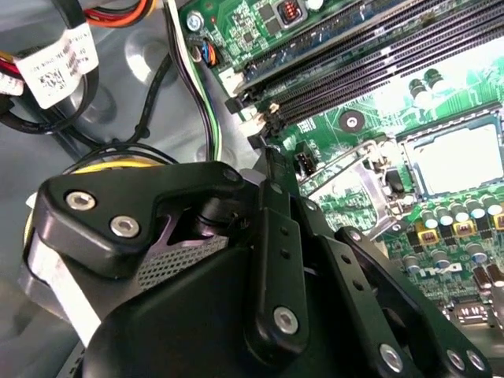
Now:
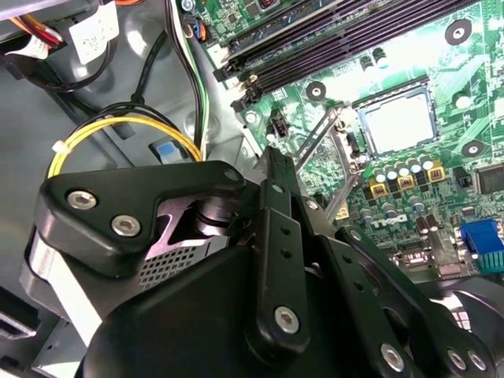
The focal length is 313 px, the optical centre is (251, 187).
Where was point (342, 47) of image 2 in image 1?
[387, 69]
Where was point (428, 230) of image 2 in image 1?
[492, 285]
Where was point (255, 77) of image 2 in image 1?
[276, 106]
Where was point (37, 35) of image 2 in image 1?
[2, 69]
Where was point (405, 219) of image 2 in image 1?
[459, 268]
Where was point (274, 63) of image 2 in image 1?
[300, 89]
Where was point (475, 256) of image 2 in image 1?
out of view
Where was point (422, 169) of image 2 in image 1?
[486, 214]
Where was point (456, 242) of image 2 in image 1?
out of view
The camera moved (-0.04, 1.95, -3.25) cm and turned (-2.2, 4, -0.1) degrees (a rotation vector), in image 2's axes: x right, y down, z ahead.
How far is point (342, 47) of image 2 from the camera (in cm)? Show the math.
In image 1: (387, 69)
Lens distortion: small
Corrected for the turn = (387, 69) rotated by (2.2, -4, 0.1) degrees = (364, 59)
Shift in x = 364 − 342 = 22 px
Pixels from centre = 364 − 251 = 113 px
Depth = (focal length × move right − pixels from centre × move ahead) ÷ shift = (313 × (-0.04) − 113 × (-3.25)) ÷ 22 = (-12.52 − (-367.25)) ÷ 22 = 354.73 ÷ 22 = 16.1 cm
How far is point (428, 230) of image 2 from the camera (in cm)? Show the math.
In image 1: (492, 285)
Lens distortion: small
Corrected for the turn = (492, 285) rotated by (2.2, -4, 0.1) degrees = (456, 268)
Shift in y = 268 − 230 = 38 px
Pixels from centre = 268 − 187 = 81 px
Depth = (focal length × move down − pixels from centre × move ahead) ÷ shift = (313 × 1.95 − 81 × (-3.25)) ÷ 38 = (610.35 − (-263.25)) ÷ 38 = 873.6 ÷ 38 = 23.0 cm
